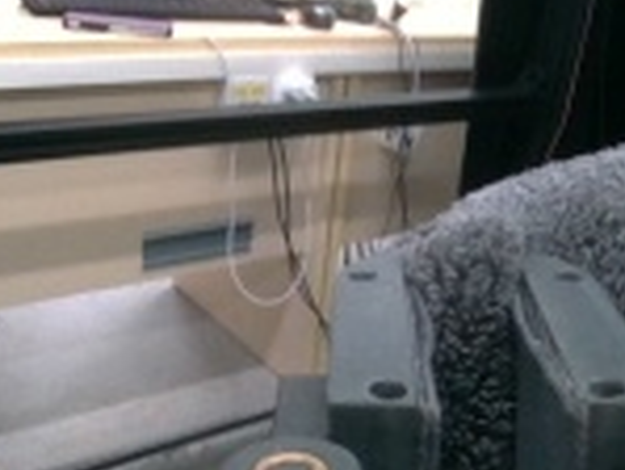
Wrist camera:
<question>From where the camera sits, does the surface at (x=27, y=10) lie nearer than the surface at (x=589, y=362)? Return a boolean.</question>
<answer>False</answer>
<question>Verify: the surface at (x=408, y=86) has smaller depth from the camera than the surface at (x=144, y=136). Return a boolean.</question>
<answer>False</answer>
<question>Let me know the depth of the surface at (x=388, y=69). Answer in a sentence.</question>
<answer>The distance from the camera to the surface at (x=388, y=69) is 5 feet.</answer>
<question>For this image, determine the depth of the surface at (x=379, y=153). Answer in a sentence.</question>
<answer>The camera sees the surface at (x=379, y=153) at a depth of 6 feet.</answer>
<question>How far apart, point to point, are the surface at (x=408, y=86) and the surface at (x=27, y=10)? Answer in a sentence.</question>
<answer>The actual distance between the surface at (x=408, y=86) and the surface at (x=27, y=10) is close to 2 feet.</answer>
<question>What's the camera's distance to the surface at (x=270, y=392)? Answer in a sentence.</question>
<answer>From the lens, the surface at (x=270, y=392) is about 6 feet away.</answer>
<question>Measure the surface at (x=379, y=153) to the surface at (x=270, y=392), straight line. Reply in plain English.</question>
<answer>Straight-line distance, the surface at (x=379, y=153) to the surface at (x=270, y=392): 2 feet.</answer>
